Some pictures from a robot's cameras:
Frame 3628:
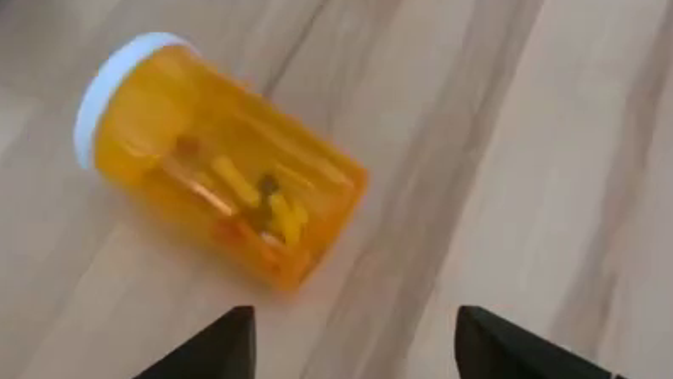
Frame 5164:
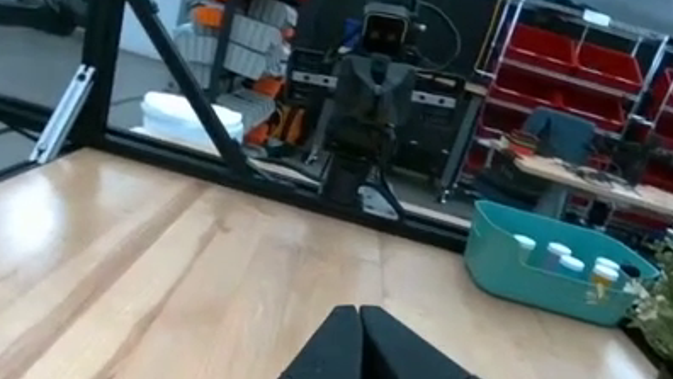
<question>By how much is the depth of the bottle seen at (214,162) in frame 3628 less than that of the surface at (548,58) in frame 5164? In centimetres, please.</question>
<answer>414.7 cm</answer>
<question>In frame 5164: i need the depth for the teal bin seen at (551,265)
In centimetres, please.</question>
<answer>66.3 cm</answer>
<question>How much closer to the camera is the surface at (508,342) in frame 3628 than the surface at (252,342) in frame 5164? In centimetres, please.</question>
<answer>32.5 cm</answer>
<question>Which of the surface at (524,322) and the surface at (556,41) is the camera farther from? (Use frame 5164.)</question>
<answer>the surface at (556,41)</answer>
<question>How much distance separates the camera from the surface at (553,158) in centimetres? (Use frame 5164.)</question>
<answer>306.0 cm</answer>
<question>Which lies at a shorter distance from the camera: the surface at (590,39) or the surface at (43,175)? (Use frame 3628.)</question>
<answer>the surface at (43,175)</answer>
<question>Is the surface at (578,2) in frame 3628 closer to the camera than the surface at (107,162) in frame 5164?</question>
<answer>yes</answer>
